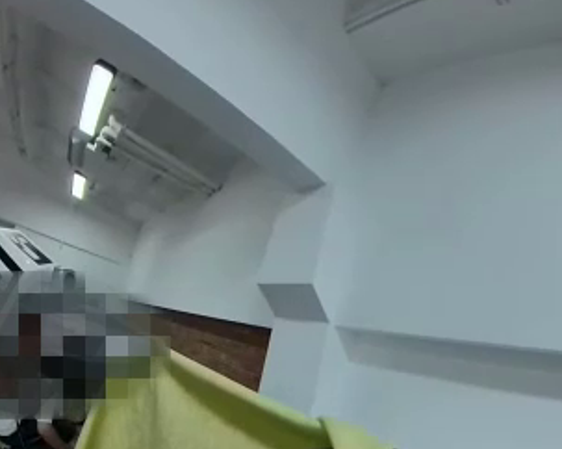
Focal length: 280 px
Operator: Kindly provide the distance between the spot at pixel (362,394) and the spot at pixel (525,379).
A) 47 cm B) 110 cm C) 72 cm
Robot: C
Operator: I need to know which of the spot at pixel (325,64) and the spot at pixel (362,394) is farther from the camera.
A) the spot at pixel (362,394) B) the spot at pixel (325,64)
Robot: B
Operator: Between the spot at pixel (434,388) and the spot at pixel (221,281), how far is it?
A) 188 cm B) 55 cm C) 29 cm D) 101 cm
Robot: A
